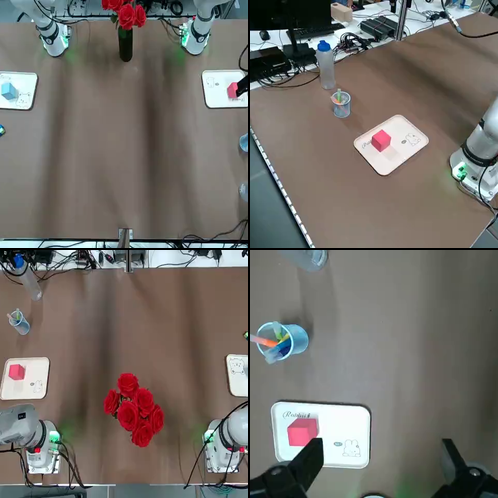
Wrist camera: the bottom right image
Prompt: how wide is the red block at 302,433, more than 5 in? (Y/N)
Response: N

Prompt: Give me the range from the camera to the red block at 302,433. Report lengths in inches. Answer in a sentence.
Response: It's about 22.6 in away.

